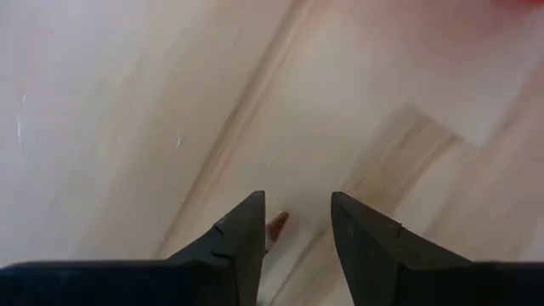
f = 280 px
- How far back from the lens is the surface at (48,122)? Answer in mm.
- about 112mm
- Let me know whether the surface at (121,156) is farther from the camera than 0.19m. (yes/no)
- no
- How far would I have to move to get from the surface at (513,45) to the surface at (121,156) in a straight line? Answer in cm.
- about 16.7cm
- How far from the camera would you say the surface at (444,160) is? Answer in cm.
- about 11.6cm
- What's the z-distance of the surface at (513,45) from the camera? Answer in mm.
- about 111mm
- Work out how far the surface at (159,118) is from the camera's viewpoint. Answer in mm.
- about 112mm
